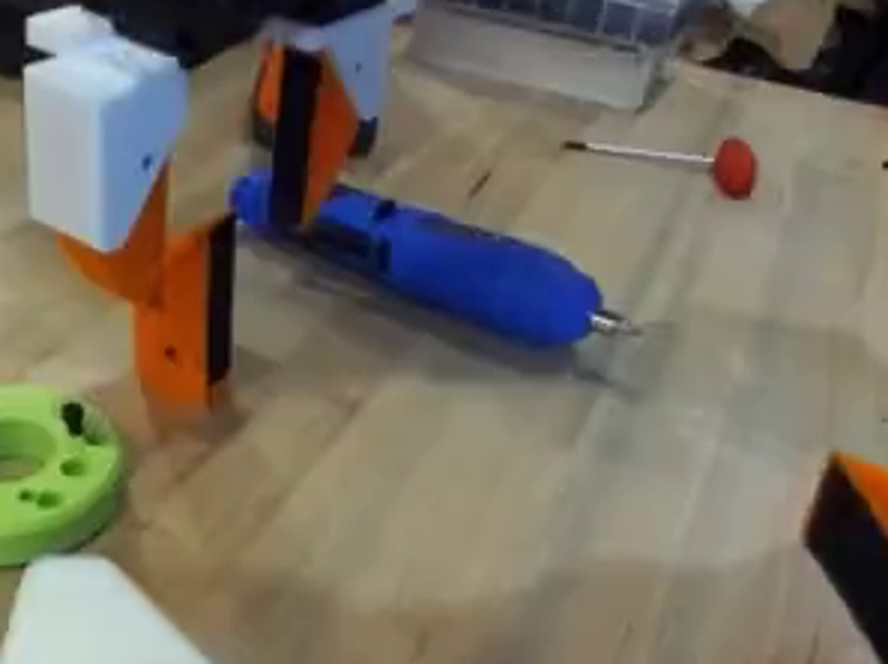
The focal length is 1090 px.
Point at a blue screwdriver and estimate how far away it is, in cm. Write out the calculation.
Pixel: (482, 276)
Edges: (242, 180), (627, 334)
Apparent span = √((627 − 242)² + (334 − 180)²) = 415 px
True span ≈ 21.7 cm
Depth = focal length × true span / apparent span = 1090 × 21.7 / 415 = 57.0 cm
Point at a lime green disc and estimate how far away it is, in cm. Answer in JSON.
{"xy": [4, 462], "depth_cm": 43.2}
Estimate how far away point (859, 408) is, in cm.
51.9
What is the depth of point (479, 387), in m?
0.51
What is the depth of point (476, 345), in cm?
53.7
